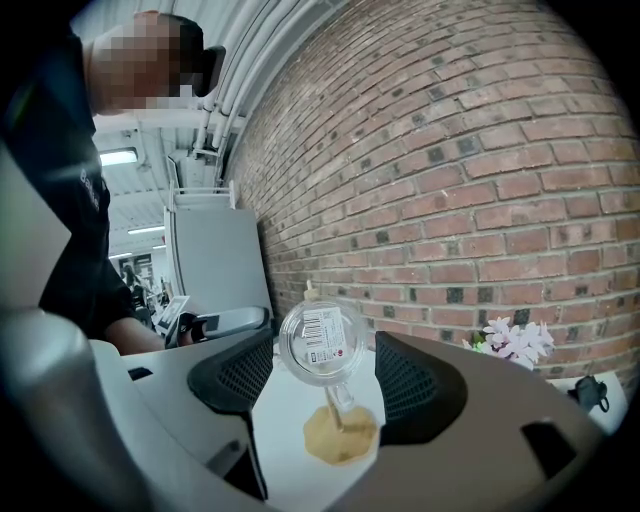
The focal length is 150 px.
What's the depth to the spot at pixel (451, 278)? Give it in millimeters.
300mm.

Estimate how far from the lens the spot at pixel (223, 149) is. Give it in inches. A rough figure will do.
55in.

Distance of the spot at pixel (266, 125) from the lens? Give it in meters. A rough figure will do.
0.87m.

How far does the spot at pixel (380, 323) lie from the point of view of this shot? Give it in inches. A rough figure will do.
18in.

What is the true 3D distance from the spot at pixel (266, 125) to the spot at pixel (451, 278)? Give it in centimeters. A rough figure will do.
136cm.

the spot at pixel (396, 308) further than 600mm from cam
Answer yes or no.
No.

